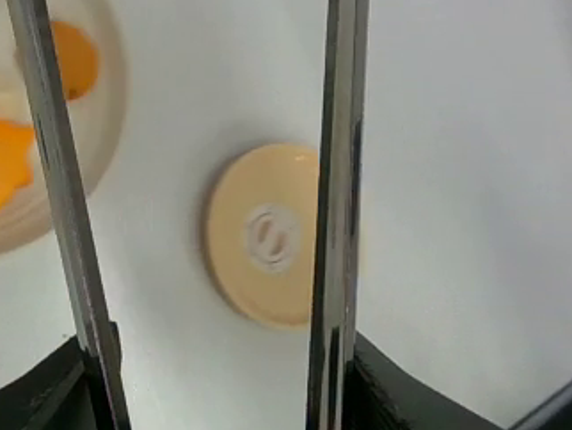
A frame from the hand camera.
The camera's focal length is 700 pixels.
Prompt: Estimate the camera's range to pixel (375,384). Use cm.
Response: about 10.7 cm

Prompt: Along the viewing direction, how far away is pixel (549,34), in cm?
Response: about 63.2 cm

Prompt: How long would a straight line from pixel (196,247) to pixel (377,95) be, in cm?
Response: about 18.5 cm

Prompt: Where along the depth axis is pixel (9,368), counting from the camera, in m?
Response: about 0.340 m

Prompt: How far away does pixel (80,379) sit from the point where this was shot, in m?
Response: about 0.110 m

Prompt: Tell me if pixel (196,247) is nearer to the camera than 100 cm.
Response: yes

